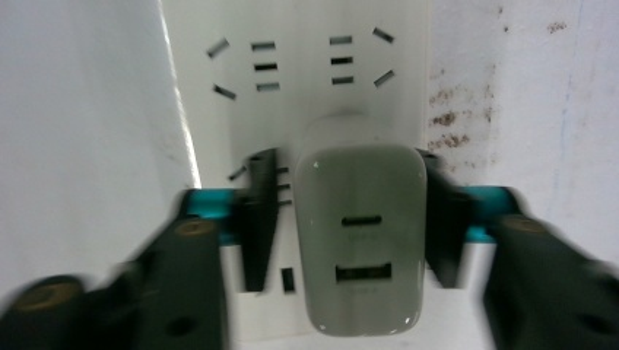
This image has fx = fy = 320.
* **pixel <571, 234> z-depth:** 6.7 in
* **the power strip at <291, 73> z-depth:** 4.1 in
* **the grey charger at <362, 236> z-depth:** 3.1 in
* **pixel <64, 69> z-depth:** 4.8 in
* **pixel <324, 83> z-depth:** 4.2 in
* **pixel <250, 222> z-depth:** 3.0 in
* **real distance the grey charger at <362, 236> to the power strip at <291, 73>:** 2.3 in
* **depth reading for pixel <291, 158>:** 3.9 in
